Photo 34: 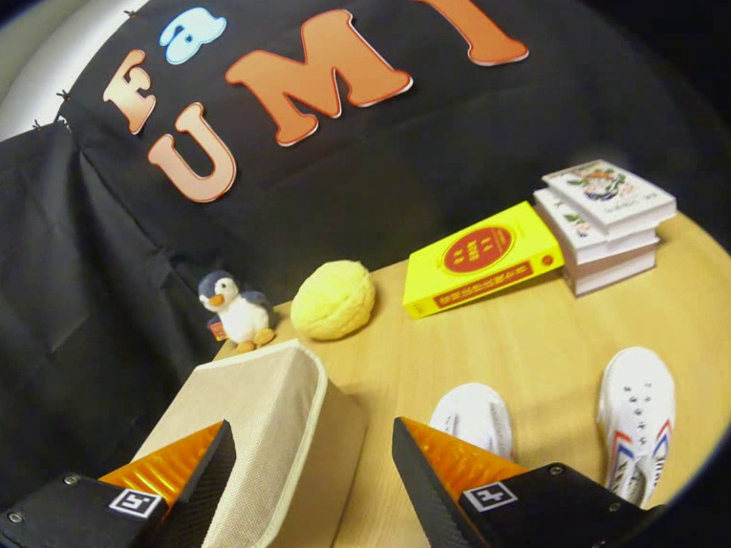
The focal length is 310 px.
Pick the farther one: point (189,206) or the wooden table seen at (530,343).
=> point (189,206)
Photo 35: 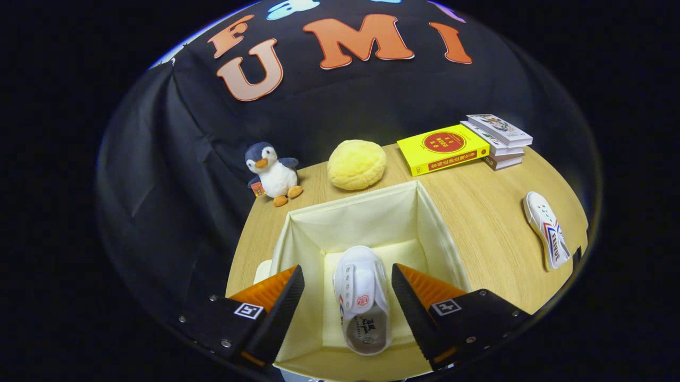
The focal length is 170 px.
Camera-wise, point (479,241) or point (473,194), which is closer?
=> point (479,241)
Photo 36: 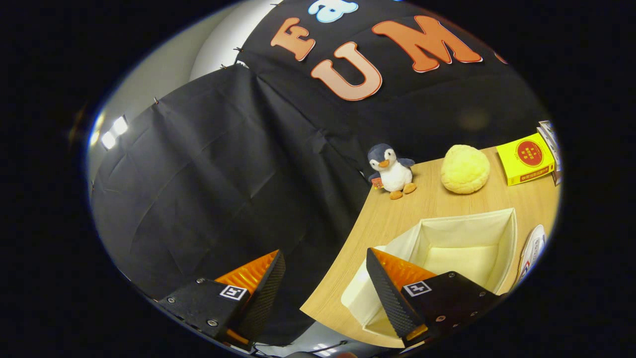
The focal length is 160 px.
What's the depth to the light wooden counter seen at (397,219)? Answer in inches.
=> around 20.1 inches
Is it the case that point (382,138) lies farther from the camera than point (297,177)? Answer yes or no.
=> no
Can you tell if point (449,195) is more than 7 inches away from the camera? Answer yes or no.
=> yes
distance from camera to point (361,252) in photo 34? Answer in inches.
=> around 32.8 inches
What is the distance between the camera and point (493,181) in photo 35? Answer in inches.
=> around 13.8 inches
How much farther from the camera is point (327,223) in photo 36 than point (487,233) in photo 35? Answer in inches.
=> 31.6 inches
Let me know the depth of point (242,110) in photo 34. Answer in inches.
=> around 25.3 inches
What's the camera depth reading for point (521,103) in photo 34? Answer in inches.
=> around 20.9 inches
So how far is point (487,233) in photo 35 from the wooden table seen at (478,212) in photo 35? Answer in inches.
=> around 2.6 inches
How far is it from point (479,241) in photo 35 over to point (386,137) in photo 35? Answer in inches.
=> around 22.9 inches
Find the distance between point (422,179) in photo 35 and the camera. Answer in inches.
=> around 17.5 inches
